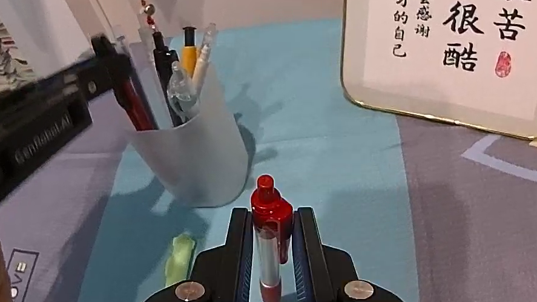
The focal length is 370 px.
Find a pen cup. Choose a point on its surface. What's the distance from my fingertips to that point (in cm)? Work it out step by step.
Where the fingertips would meet: pixel (274, 224), depth ≈ 12.9 cm
Pen cup: pixel (198, 158), depth ≈ 24.1 cm
Ahead = object depth - fingertip depth = 24.1 - 12.9 = 11.2 cm
Right of the fingertips ≈ -4.9 cm
Down from the fingertips ≈ -1.3 cm
Total distance = √(ahead² + right² + down²) = √(11.2² + (-4.9)² + (-1.3)²) = 12.3 cm
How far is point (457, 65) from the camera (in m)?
0.266
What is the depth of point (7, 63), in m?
0.922
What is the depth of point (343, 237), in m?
0.245
